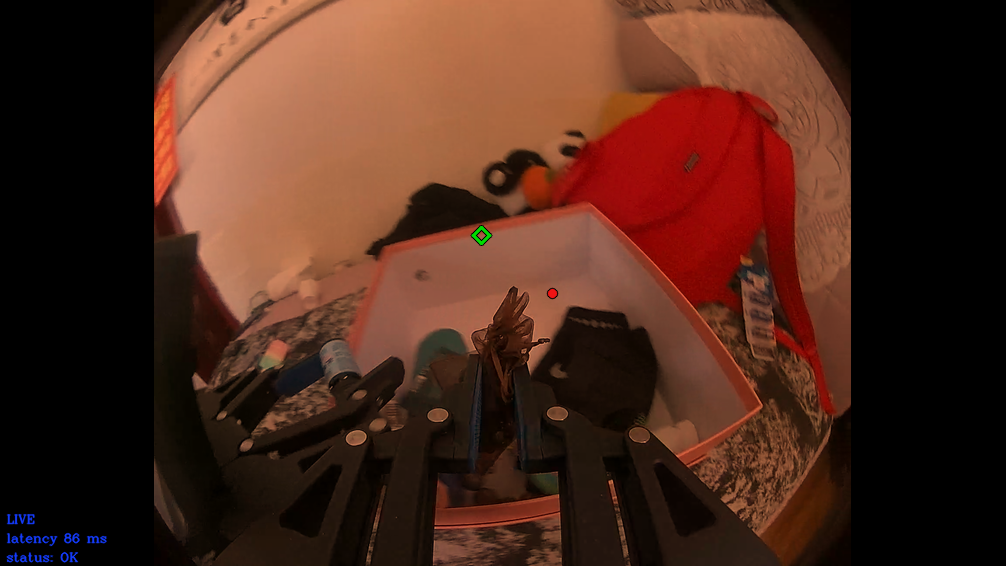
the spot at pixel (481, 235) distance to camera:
36.2 cm
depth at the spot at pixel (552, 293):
40.6 cm
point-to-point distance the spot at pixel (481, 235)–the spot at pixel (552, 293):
14.0 cm
